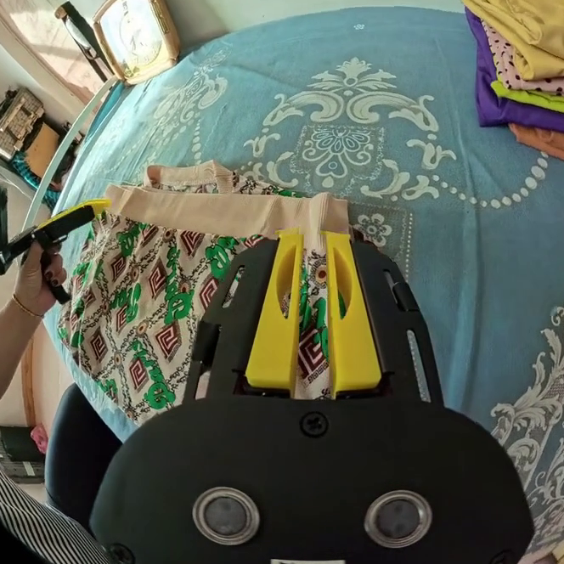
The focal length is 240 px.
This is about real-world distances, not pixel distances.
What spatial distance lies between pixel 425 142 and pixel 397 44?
24.2 cm

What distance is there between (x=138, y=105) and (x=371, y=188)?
747 millimetres

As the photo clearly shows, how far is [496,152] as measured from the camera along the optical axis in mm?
167

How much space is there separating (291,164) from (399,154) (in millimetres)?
129

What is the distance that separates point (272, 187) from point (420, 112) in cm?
21.1

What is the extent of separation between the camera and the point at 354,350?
69 millimetres

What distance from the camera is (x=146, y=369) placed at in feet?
0.94

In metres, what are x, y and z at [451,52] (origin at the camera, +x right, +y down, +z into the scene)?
(0.267, -0.360, 0.195)

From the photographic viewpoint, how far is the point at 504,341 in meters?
0.14

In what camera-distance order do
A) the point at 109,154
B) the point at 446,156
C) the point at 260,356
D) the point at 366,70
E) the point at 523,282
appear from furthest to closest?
the point at 109,154 → the point at 366,70 → the point at 446,156 → the point at 523,282 → the point at 260,356

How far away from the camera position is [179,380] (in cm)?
26.2

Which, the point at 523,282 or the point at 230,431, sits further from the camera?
the point at 523,282

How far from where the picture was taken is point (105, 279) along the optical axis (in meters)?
0.34

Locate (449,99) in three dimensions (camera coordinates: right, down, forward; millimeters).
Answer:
(214, -228, 195)

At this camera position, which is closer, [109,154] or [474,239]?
[474,239]

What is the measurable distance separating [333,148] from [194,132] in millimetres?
273

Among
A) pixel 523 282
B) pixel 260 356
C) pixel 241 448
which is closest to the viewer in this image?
pixel 241 448

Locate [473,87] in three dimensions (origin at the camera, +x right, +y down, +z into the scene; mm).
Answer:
(260, -257, 181)

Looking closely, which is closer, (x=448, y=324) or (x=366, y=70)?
(x=448, y=324)

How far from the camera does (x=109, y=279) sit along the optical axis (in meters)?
0.34

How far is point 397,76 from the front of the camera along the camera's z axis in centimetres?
22.7

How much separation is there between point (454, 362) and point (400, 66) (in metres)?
0.40

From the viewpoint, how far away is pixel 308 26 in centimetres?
32.1
